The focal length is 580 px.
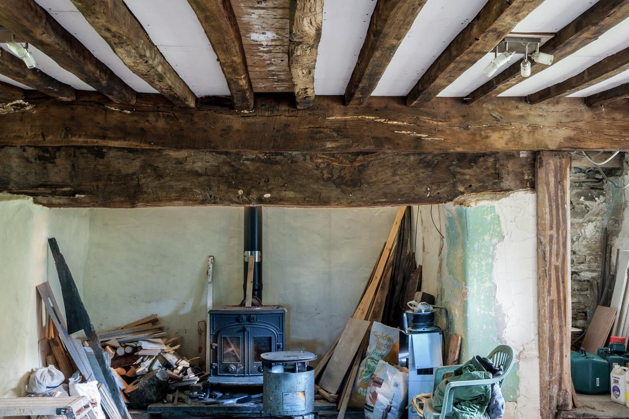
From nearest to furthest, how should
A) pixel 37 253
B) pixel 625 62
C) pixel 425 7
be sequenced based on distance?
pixel 425 7
pixel 625 62
pixel 37 253

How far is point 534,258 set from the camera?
445 centimetres

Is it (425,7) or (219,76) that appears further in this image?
(219,76)

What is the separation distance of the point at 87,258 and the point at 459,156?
4674mm

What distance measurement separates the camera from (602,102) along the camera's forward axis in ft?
13.0

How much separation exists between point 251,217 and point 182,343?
5.71ft

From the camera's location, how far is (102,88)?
3.30m

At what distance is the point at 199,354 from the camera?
6808mm

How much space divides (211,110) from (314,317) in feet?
11.9

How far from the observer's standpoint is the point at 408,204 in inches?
171

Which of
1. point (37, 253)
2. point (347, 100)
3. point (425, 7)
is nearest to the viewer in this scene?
point (425, 7)

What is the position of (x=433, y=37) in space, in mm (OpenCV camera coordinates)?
(556, -799, 2742)

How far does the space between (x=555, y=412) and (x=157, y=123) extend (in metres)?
3.61

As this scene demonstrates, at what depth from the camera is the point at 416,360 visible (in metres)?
4.69

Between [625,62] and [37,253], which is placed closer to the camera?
[625,62]

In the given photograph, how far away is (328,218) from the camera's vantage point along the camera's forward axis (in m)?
6.96

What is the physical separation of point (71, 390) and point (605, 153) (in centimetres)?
534

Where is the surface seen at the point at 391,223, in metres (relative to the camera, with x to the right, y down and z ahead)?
(0.92, 0.17, 6.92)

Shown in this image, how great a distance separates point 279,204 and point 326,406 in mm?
2199

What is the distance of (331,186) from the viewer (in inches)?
168

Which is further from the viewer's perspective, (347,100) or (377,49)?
(347,100)

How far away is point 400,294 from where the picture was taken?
20.4 feet

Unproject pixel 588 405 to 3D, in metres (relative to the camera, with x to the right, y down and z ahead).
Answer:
(2.22, 1.59, 4.67)
